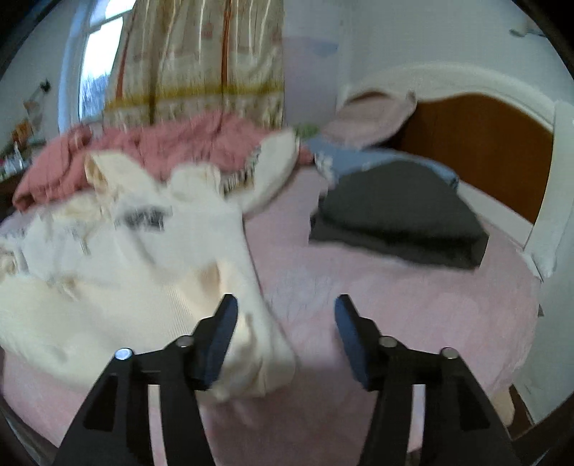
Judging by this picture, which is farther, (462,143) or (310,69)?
(310,69)

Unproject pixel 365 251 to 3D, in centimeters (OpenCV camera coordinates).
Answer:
(11.2, 1.4, 29.9)

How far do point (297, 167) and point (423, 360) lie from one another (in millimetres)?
749

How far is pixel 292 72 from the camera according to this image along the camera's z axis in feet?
3.762

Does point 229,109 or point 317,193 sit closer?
point 317,193

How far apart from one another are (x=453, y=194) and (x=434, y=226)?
0.101 m

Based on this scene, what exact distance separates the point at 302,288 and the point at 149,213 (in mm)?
331

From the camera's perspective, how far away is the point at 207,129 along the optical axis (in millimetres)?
793

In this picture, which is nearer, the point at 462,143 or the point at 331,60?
the point at 462,143

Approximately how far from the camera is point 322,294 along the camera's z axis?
0.740 feet

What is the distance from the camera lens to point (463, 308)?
0.183 metres

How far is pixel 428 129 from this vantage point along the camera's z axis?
653 mm

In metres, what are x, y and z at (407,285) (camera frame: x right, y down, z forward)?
(0.144, 0.052, 0.232)

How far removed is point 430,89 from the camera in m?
0.583

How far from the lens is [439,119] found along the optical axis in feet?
1.924

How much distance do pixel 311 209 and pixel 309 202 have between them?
0.040 metres

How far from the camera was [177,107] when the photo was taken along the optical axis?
1.024 metres
